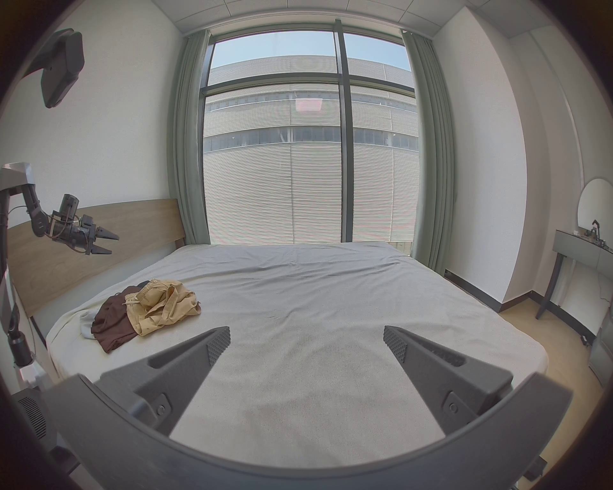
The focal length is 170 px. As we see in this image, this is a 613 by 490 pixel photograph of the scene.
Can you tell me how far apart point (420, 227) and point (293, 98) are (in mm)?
1754

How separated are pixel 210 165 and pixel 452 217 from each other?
8.239 ft

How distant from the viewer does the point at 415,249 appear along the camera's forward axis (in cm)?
142.9

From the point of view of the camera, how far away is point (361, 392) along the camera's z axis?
0.267 meters

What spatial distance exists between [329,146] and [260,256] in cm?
118.5

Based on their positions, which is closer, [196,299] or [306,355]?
[306,355]

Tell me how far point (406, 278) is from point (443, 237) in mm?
1087

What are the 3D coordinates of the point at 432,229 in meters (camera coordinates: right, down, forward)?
(1.231, -0.147, 1.364)

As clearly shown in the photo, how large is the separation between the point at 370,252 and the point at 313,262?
0.464 meters

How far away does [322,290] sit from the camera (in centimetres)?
70.0

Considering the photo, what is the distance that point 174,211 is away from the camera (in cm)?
130.7

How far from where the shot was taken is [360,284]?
2.421 feet

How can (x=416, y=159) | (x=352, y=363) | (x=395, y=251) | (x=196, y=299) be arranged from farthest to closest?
(x=416, y=159), (x=395, y=251), (x=196, y=299), (x=352, y=363)

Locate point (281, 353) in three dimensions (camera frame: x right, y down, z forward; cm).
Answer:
(-6.5, 28.8, 38.8)

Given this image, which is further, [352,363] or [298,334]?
[298,334]

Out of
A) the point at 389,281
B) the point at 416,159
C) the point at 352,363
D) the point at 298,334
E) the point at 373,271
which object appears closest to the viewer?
the point at 352,363

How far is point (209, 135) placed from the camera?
1.343 metres

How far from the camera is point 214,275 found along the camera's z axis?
831 millimetres

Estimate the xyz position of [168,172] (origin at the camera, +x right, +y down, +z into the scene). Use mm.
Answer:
(-1335, -709, 1242)

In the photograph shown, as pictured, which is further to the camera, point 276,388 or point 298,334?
point 298,334

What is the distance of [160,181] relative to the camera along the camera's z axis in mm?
1170

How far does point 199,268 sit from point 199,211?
0.731 m

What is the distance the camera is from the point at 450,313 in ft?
1.468
